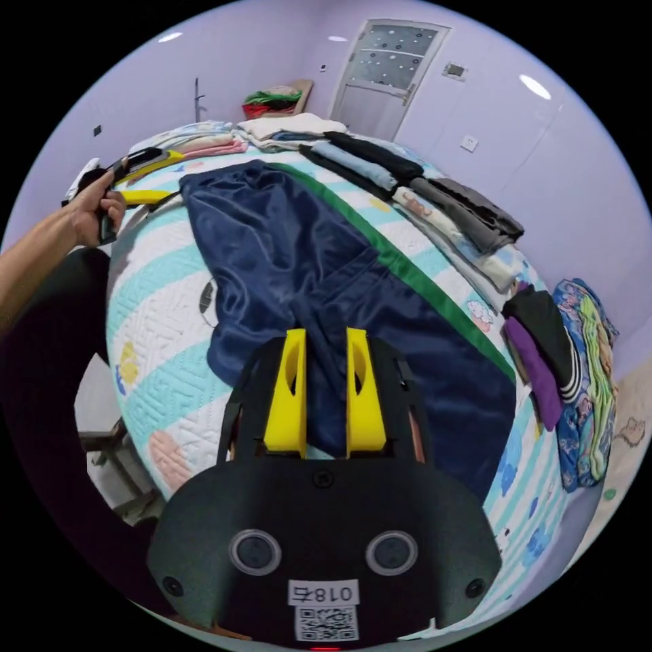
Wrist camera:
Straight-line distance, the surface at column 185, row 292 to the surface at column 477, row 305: 482 millimetres.
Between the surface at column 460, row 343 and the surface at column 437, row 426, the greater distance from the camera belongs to the surface at column 460, row 343.
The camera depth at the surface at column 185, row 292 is 181 millimetres.
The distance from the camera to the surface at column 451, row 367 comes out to 201 millimetres.
